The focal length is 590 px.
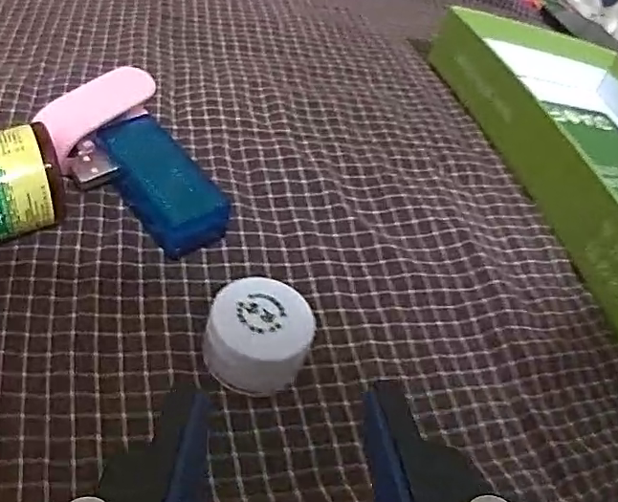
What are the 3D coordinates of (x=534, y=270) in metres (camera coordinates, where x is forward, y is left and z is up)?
(0.210, -0.084, -0.007)

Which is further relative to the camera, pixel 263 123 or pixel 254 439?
pixel 263 123

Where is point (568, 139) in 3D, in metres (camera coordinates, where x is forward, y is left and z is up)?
(0.215, -0.103, 0.044)

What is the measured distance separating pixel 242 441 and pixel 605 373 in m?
0.125

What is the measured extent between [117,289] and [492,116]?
7.33 inches

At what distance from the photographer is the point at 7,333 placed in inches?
5.44

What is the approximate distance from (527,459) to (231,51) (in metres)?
0.215

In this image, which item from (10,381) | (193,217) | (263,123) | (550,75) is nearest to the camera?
(10,381)

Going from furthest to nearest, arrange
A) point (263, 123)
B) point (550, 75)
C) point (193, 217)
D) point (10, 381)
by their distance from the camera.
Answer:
point (550, 75) > point (263, 123) > point (193, 217) > point (10, 381)

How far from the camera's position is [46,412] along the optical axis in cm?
12.7

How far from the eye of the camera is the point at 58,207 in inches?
6.00

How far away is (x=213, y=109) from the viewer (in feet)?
0.739

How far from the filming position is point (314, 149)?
8.86 inches

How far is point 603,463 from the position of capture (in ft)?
0.508

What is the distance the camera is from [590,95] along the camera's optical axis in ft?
1.139

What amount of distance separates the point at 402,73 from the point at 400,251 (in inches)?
5.22

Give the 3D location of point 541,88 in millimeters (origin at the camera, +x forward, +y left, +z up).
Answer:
(324, -140, 96)

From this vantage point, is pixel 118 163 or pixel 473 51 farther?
pixel 473 51

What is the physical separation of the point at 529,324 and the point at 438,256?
0.129 ft

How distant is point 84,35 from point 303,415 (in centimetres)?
20.1

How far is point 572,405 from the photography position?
16.9cm

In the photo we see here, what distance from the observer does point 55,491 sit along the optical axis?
115 mm

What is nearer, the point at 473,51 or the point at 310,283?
the point at 310,283
